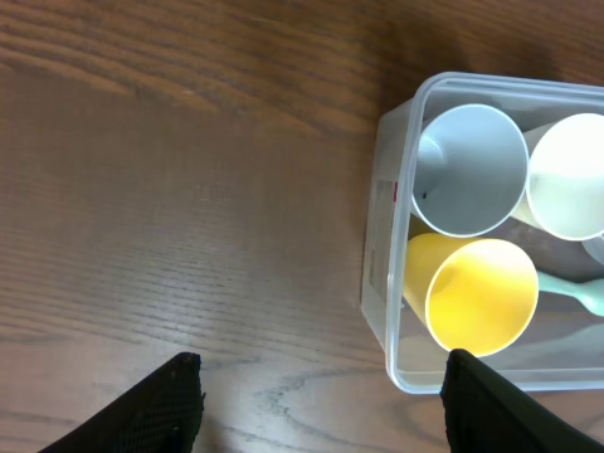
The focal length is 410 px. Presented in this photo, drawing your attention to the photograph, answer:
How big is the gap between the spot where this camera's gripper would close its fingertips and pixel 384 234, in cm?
17.3

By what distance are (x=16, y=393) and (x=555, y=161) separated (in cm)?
40.9

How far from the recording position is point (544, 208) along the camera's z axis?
25.1 centimetres

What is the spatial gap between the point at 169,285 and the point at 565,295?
34.2 cm

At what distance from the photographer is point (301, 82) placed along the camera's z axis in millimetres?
299

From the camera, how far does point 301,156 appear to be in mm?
308

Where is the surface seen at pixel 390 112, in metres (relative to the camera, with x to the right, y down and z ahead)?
(0.063, -0.081, 0.289)

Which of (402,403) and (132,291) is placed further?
(402,403)

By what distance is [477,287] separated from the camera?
0.290 meters

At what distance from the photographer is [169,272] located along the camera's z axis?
30.8 cm

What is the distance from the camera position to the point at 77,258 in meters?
0.297

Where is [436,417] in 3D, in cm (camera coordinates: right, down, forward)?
(12.1, 17.1, 36.2)

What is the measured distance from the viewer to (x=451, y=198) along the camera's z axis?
295 millimetres

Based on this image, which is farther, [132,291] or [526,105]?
[132,291]

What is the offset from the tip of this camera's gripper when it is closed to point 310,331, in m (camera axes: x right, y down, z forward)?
(0.005, 0.051, 0.236)

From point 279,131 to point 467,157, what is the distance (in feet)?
0.446

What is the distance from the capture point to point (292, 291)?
12.75 inches

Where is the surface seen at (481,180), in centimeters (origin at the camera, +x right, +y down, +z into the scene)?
(12.1, -3.1, 27.1)

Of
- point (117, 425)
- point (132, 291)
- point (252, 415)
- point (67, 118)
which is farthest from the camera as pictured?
point (252, 415)

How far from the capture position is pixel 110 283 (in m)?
0.303

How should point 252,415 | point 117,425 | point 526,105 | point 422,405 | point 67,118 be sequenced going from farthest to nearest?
point 422,405 → point 252,415 → point 67,118 → point 526,105 → point 117,425

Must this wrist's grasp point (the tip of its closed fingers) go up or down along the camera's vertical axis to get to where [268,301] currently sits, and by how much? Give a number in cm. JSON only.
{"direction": "down", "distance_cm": 2.5}

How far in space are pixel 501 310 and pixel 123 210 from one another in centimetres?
27.0

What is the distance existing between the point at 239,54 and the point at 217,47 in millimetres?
16

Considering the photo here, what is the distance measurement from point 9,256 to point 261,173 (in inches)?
7.28

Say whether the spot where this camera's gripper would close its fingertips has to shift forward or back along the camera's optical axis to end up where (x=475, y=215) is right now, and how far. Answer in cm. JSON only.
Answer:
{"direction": "forward", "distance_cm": 16.4}

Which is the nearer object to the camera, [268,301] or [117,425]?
[117,425]
